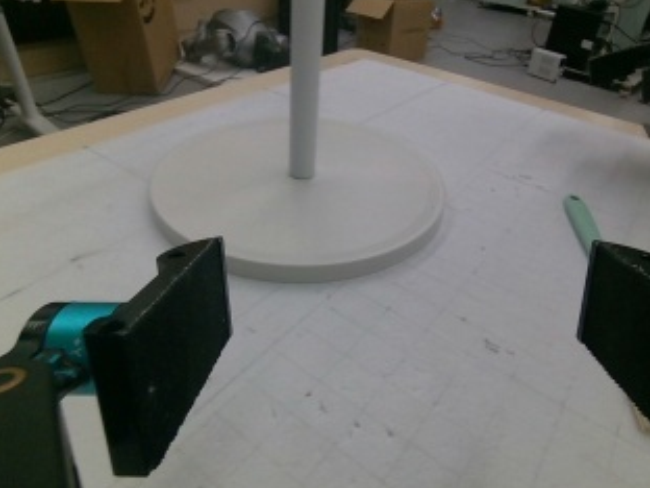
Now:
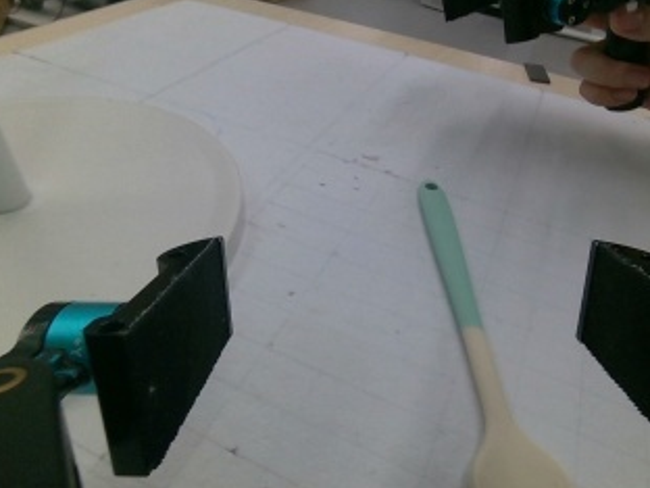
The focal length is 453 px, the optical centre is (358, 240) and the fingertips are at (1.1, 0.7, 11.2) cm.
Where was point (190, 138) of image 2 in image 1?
[402, 149]
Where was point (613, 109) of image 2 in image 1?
out of view
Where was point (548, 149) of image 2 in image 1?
out of view
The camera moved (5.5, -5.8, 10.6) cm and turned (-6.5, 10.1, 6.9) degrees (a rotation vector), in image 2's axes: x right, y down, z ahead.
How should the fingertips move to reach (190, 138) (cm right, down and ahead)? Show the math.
Match in image 1: (402, 149)
Lens distortion: small
With the camera's turn undone = (402, 149) rotated by (6.5, -10.1, -6.9) degrees = (307, 94)
Parallax in x = 307 − 190 = 117 px
Pixels from centre = 307 − 358 = -51 px
Depth = (focal length × move right − pixels from centre × move ahead) / parallax = (453 × 5.5 − (-51) × 10.6) / 117 = (2491.5 − (-540.6)) / 117 = 3032.1 / 117 = 25.9 cm
Right of the camera = (x − centre x) × depth / focal length = (190 − 358) × 25.9 / 453 = -9.6 cm
Down from the camera = (y − centre y) × depth / focal length = (138 − 240) × 25.9 / 453 = -5.8 cm
Offset = (right, down, depth) − fingertips = (-9.6, -5.8, 25.9) − (1.1, 0.7, 11.2) = (-10.7, -6.5, 14.7) cm
Between the fingers? no
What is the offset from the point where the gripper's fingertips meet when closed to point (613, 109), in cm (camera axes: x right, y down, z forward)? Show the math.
Match in image 1: out of view, so can't triangulate
Depth by eye ≈ 29.1 cm
Right of the camera ≈ 16.6 cm
Down from the camera ≈ -8.5 cm
Offset = (right, down, depth) − fingertips = (16.6, -8.5, 29.1) − (1.1, 0.7, 11.2) = (15.5, -9.2, 17.9) cm
Between the fingers? no
